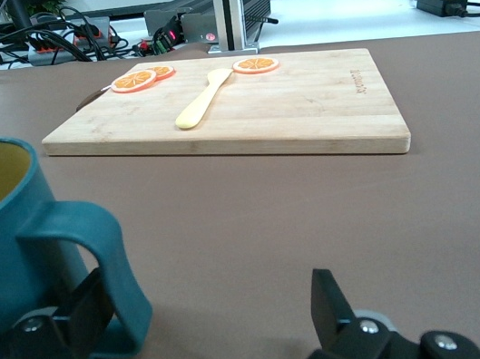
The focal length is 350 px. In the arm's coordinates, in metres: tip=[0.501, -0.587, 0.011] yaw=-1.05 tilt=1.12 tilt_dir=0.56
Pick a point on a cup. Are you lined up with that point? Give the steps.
Cup: pixel (12, 262)
Going straight down, the gripper lands at: (218, 316)
Offset right in the picture ≈ -0.055 m
Offset up in the picture ≈ -0.030 m (measured parallel to the ground, though from here the point appears above the landing spot)
Picture right, in the arm's axes = (cos(yaw), sin(yaw)) = (cos(-1.05), sin(-1.05)) = (0.498, -0.867)
Picture up, in the arm's axes = (-sin(yaw), cos(yaw)) = (0.867, 0.498)
Move = offset right * picture right + offset up * picture up = -0.055 * (0.498, -0.867) + (-0.030) * (0.867, 0.498) = (-0.053, 0.033) m
Goal = tip + move = (0.501, -0.587) + (-0.053, 0.033) = (0.448, -0.554) m
Length of the move = sqrt((-0.053)^2 + 0.033^2) = 0.062 m
Lined up (within 0.02 m)? 0.062 >= 0.02, so no
